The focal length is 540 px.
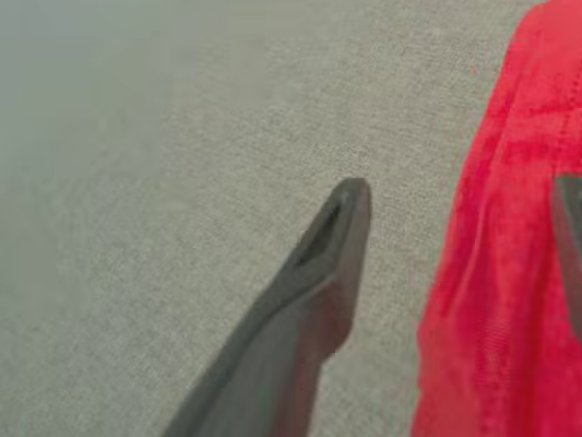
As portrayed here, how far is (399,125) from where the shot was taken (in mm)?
233

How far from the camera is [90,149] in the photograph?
0.39 meters

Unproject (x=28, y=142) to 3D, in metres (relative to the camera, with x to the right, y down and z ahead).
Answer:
(-0.191, -0.059, 0.460)

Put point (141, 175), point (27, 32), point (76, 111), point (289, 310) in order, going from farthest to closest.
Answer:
point (27, 32) → point (76, 111) → point (141, 175) → point (289, 310)

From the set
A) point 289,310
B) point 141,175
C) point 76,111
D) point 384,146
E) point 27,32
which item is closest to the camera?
point 289,310

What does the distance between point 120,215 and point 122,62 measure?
0.585ft

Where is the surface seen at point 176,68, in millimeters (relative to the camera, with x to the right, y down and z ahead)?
(-76, -102, 388)

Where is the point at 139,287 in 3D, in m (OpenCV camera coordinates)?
(-0.066, 0.031, 0.279)

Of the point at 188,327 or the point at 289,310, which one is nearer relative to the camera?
the point at 289,310

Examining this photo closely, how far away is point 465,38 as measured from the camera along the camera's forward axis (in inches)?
9.39

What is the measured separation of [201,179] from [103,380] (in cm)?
9.8

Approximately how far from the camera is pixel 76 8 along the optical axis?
3.015ft

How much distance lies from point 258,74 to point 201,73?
5.4cm

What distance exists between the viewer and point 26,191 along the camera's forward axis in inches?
16.19

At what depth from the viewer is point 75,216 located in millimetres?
350

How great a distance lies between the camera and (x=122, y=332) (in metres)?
0.27

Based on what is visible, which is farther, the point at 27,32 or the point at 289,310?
the point at 27,32

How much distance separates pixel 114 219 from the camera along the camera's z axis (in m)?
0.32

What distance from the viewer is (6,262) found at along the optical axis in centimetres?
37.1

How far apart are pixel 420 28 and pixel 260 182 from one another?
111 mm

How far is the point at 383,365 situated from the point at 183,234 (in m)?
0.13

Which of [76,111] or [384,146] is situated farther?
[76,111]

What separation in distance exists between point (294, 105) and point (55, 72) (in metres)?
0.75
